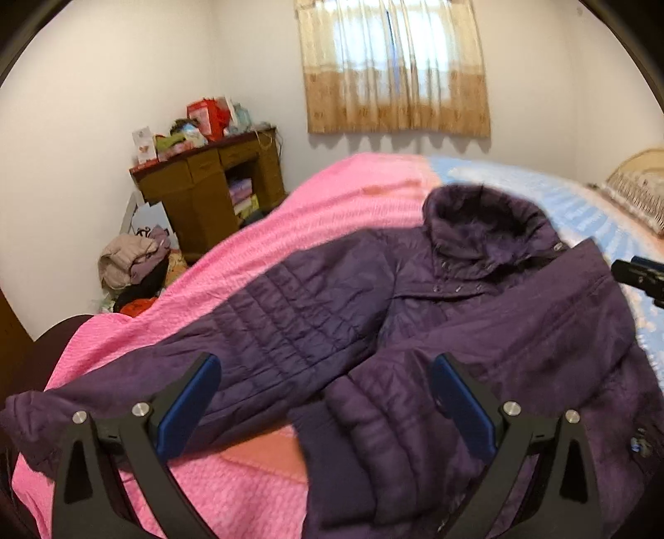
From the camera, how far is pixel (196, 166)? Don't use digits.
one thousand one hundred seventy-seven millimetres

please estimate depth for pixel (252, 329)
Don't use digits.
two hundred twenty-three millimetres

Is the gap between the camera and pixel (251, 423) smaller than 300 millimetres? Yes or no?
yes

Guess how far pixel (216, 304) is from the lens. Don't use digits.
two hundred eighty-four millimetres

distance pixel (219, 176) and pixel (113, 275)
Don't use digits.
eight hundred seventy millimetres

